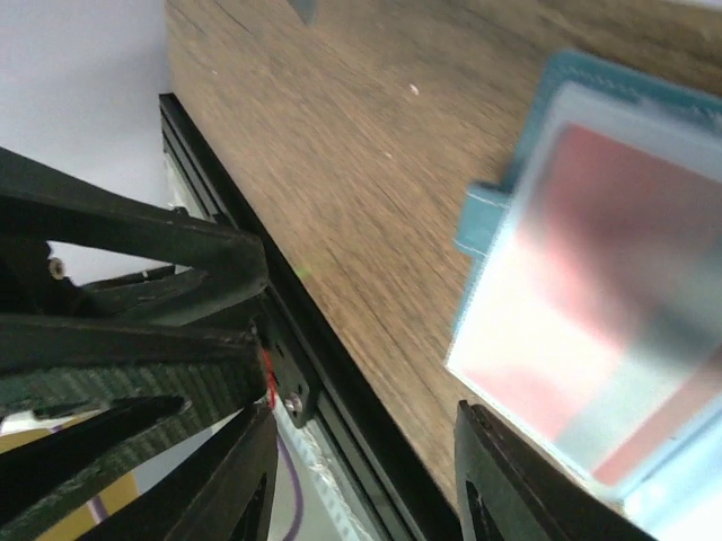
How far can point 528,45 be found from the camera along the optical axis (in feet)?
0.390

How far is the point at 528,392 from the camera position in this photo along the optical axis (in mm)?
128

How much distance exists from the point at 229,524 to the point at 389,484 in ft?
0.660

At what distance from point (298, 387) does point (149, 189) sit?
0.419 meters

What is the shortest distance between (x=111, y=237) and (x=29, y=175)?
0.020 metres

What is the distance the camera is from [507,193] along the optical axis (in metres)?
0.118

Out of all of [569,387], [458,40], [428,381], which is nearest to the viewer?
[569,387]

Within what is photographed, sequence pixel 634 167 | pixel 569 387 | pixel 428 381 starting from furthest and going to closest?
pixel 428 381 → pixel 569 387 → pixel 634 167

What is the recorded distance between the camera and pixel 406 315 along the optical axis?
19.9cm

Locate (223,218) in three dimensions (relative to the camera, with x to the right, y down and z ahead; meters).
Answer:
(-0.123, -0.048, 0.400)

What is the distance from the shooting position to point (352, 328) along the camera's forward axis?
24.7 cm

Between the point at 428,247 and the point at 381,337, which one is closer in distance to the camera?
the point at 428,247

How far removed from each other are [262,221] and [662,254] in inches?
10.67

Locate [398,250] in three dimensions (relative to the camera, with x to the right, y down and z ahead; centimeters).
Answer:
(1.7, -0.9, 19.2)

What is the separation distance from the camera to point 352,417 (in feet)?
0.894

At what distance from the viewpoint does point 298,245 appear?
0.281 m

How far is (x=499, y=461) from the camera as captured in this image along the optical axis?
0.069m

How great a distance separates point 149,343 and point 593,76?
109mm

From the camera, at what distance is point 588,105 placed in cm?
9.2

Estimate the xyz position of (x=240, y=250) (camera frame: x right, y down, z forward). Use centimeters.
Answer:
(-2.8, -0.5, 10.6)

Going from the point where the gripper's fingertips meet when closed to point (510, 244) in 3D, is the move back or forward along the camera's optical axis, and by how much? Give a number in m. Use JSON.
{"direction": "forward", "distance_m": 0.019}

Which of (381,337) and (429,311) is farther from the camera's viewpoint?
(381,337)

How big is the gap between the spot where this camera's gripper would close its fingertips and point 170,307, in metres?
0.060

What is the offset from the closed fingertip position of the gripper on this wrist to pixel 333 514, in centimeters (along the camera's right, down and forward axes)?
(-2.2, 15.7, 24.7)

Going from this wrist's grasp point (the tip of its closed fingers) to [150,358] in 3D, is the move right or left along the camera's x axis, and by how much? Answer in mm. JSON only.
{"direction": "left", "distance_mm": 36}

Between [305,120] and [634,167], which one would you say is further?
[305,120]

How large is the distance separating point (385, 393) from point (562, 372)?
0.424 feet
